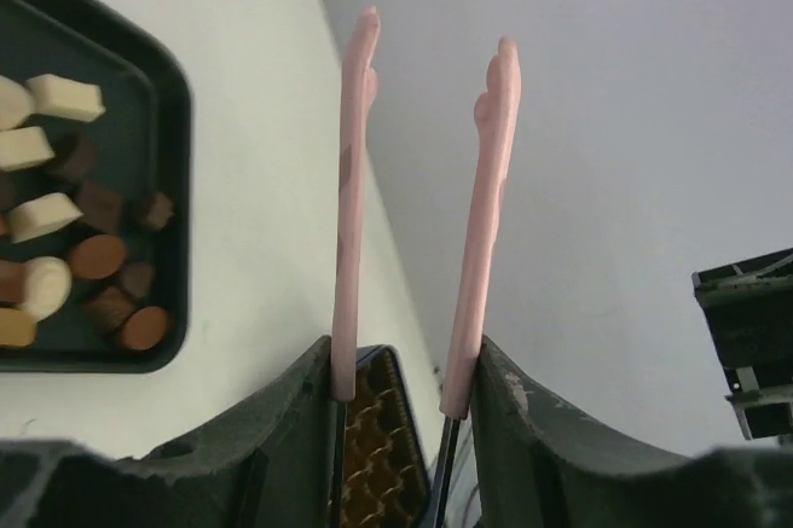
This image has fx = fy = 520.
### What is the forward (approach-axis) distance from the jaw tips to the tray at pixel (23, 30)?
23.0 cm.

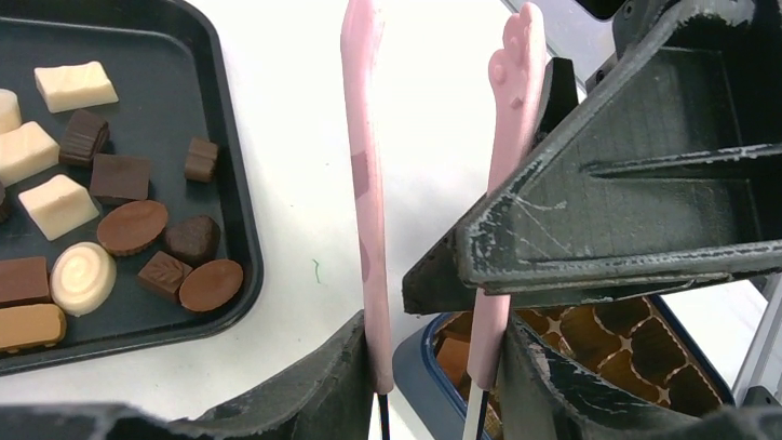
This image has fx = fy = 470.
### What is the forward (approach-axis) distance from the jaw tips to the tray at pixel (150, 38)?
24.2 cm.

